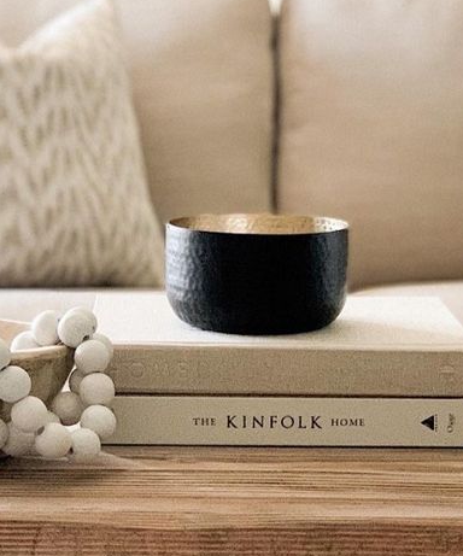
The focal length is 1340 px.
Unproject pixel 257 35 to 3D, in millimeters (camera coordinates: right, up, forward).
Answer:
(40, 382, 2146)

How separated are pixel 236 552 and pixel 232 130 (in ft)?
4.54

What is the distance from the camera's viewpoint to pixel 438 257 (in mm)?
2046

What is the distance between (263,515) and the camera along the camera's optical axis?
0.77 meters

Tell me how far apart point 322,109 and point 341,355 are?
4.01 ft

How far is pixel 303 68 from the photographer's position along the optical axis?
212cm

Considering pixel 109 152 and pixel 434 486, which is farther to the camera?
pixel 109 152

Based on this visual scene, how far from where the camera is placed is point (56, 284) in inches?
73.8

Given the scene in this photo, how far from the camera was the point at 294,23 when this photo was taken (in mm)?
2146

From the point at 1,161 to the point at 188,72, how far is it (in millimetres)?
388

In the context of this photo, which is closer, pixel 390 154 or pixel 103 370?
pixel 103 370

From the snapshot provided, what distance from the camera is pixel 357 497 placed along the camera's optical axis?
2.66 feet

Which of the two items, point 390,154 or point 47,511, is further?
point 390,154

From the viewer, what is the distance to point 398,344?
36.6 inches

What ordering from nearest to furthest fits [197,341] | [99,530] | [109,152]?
1. [99,530]
2. [197,341]
3. [109,152]

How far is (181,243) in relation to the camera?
97 cm

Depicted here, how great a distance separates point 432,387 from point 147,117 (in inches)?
48.4

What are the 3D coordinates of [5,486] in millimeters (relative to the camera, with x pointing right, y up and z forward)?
(-142, -131, 827)

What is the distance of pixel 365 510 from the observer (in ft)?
2.57

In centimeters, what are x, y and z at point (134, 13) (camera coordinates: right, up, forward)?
(-15, 41, 212)

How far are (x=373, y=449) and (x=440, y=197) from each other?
3.80 ft

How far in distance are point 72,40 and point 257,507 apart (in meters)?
1.28

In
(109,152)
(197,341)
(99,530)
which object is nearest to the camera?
(99,530)
